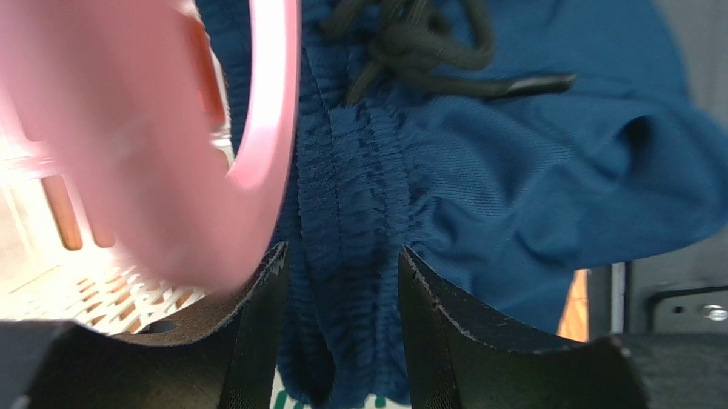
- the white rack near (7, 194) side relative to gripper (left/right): left
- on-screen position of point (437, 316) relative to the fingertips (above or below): below
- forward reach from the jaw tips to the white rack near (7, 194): 8.7 cm
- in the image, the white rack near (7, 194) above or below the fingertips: above
